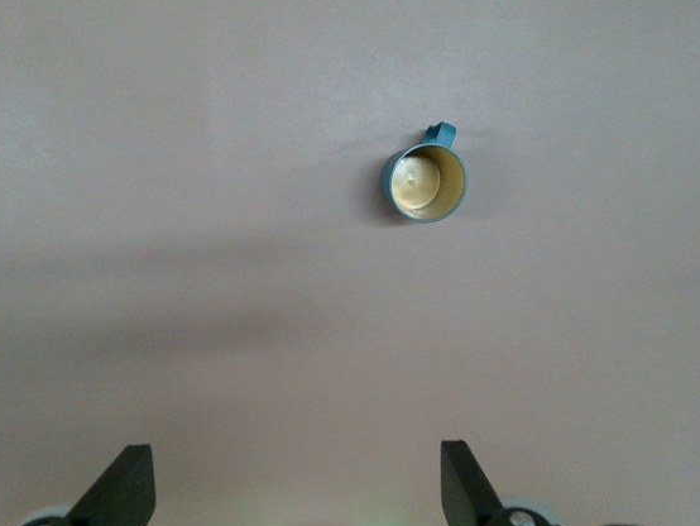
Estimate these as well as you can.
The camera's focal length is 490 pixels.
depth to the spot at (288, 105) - 58.1 centimetres
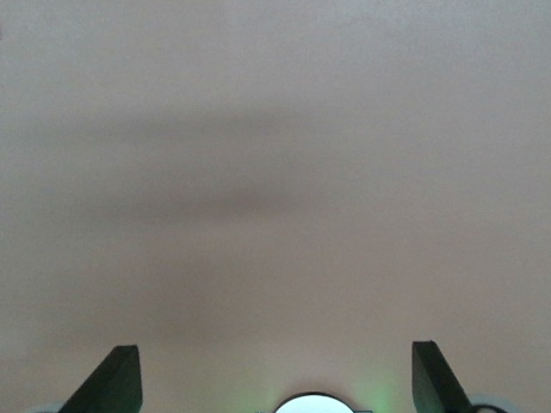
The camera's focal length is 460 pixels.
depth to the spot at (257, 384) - 75.0 centimetres
